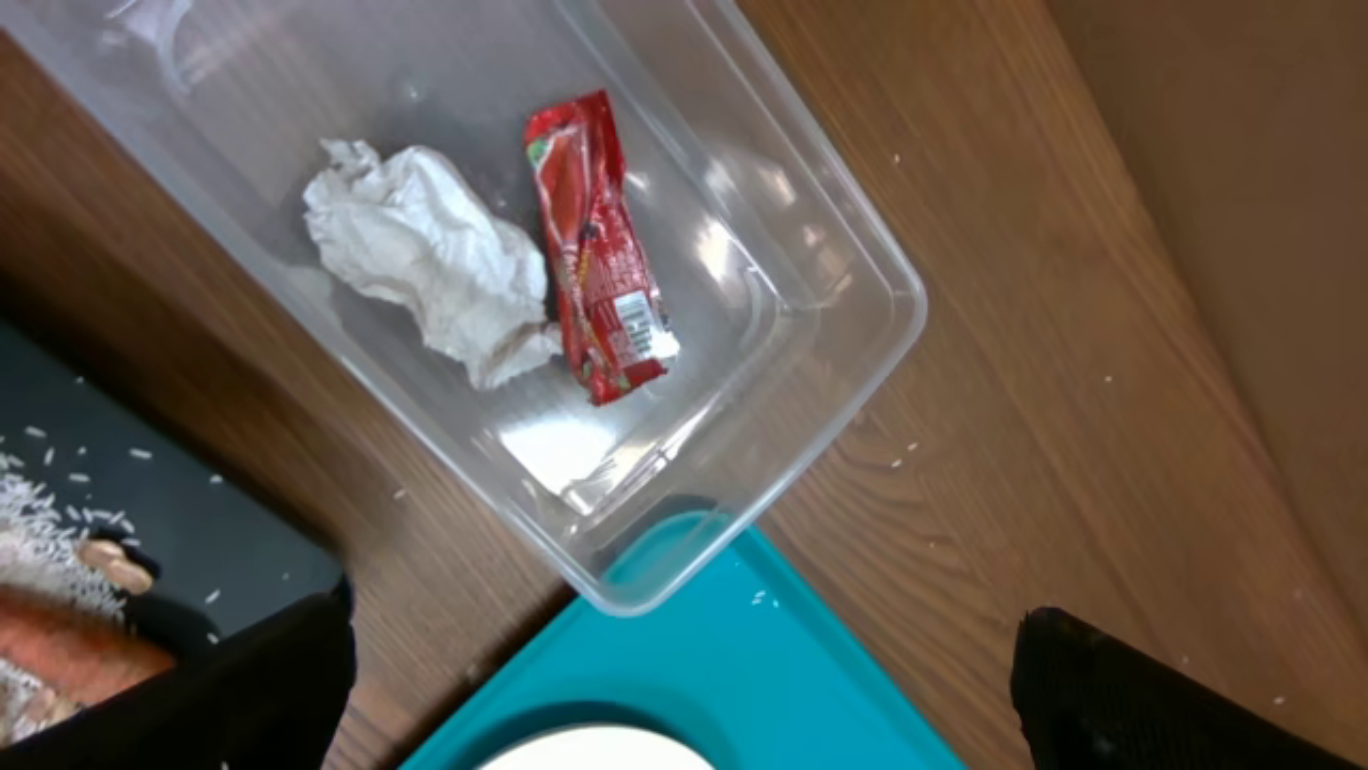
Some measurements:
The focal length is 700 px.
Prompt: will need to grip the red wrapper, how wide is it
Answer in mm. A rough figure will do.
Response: approx. 42mm

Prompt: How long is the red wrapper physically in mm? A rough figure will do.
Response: approx. 132mm

